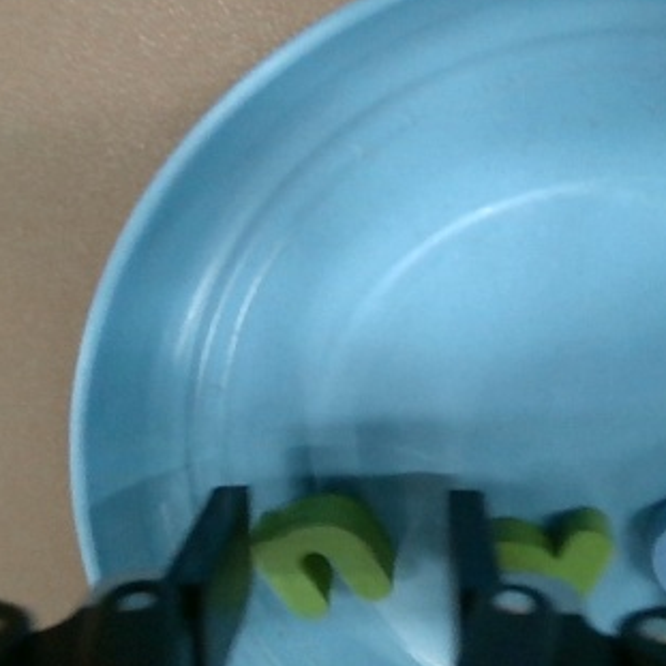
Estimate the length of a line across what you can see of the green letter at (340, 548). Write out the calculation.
Physical size ~ 2.5 cm
Edge pixels: (262, 572), (385, 535)
Size in the image = sqrt((385 - 262)**2 + (572 - 535)**2) = 128 px
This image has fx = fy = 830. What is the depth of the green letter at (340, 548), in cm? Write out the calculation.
Distance = focal length * physical size / size in the image = 830 * 2.5 / 128 = 16.2 cm
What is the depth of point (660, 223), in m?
0.147
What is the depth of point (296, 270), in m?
0.157
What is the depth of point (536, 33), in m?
0.134
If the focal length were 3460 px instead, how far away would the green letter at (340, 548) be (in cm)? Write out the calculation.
Distance = focal length * physical size / size in the image = 3460 * 2.5 / 128 = 67.6 cm
